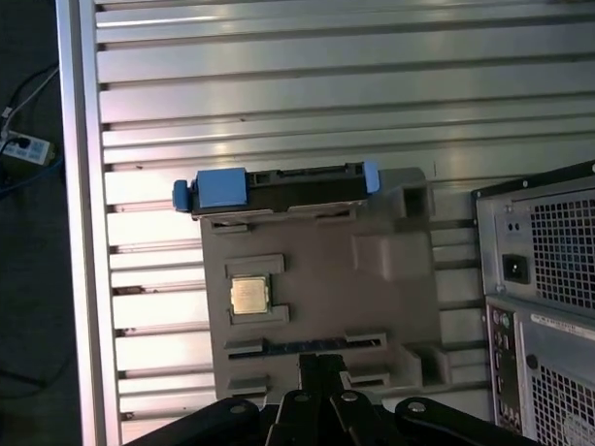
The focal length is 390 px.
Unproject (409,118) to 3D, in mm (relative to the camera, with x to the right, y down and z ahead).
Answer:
(111, -104, 382)

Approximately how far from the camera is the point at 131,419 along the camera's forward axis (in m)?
0.364

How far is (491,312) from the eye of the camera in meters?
0.358

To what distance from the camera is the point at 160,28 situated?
0.378 m

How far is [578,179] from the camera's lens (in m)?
0.240

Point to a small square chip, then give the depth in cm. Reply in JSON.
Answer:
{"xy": [249, 296], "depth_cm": 34.9}

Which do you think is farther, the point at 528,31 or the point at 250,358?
the point at 528,31

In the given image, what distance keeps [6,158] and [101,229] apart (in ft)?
3.622

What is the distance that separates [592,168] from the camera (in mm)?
228

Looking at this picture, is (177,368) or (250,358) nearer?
(250,358)

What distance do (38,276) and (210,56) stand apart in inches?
44.21

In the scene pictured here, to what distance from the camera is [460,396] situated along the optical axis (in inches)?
14.71

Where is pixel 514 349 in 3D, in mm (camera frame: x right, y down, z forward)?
(184, 107, 323)

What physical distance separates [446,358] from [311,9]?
1.163 ft

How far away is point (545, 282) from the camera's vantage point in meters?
0.298

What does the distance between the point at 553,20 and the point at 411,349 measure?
361 millimetres

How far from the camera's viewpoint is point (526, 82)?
38.7 cm

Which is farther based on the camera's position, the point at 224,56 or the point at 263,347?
the point at 224,56
